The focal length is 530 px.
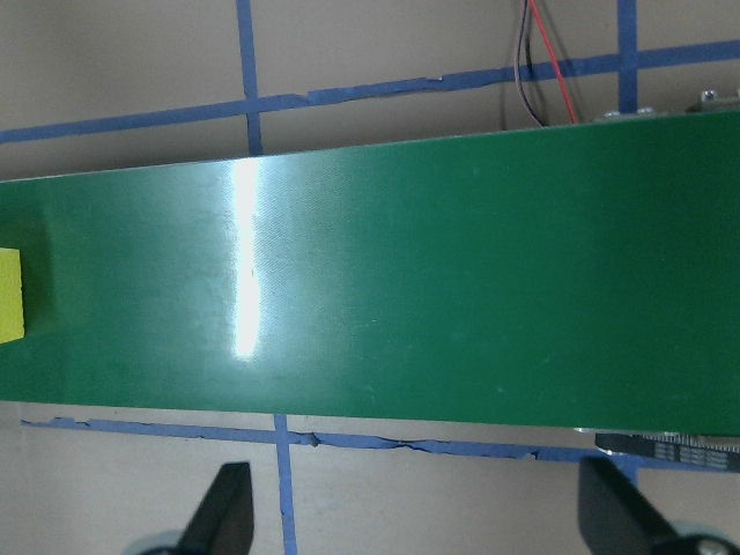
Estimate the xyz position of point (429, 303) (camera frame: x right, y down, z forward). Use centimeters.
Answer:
(2.9, 1.4, 28.3)

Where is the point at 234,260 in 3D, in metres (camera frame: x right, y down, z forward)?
(-0.081, -0.009, 0.309)

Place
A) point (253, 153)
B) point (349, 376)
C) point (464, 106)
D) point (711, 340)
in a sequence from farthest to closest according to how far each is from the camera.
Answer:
point (253, 153) > point (464, 106) > point (349, 376) > point (711, 340)

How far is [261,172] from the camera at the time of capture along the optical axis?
0.977 feet

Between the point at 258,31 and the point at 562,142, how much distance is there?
22.0 cm

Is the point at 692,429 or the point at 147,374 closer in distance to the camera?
the point at 692,429

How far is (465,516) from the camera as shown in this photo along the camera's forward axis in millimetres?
369

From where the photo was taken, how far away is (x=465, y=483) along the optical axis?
14.41 inches

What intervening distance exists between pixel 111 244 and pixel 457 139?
0.219 m

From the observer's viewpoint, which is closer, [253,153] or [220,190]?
[220,190]

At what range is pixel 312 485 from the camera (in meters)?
0.398

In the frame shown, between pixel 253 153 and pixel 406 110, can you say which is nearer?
pixel 406 110

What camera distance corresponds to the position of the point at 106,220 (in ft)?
1.077

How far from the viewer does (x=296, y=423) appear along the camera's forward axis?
39.3 centimetres

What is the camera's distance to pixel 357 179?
284 mm

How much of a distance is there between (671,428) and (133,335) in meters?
0.305

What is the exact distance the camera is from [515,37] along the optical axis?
31.6cm

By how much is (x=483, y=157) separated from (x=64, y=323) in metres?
0.283

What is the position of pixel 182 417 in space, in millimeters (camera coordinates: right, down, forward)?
(-151, 111, 420)

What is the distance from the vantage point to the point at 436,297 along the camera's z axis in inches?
11.09

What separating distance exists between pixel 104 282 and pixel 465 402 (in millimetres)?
232

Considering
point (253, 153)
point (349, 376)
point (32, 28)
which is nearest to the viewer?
point (349, 376)

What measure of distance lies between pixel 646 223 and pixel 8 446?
1.762 ft
